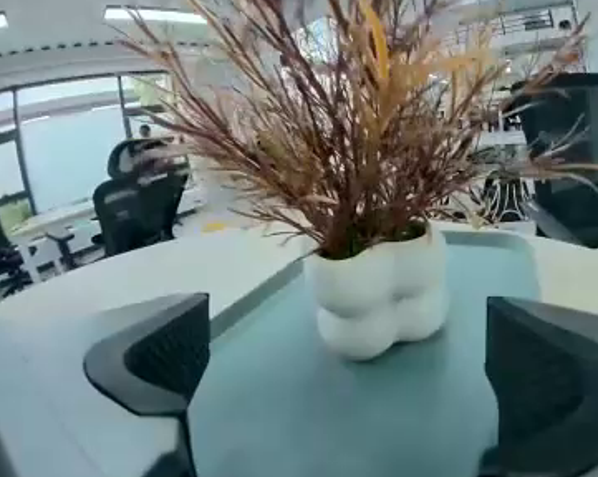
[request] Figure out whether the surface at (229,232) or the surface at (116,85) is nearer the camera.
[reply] The surface at (229,232)
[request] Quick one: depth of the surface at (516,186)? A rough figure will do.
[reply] 1364 mm
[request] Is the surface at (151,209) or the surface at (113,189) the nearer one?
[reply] The surface at (113,189)
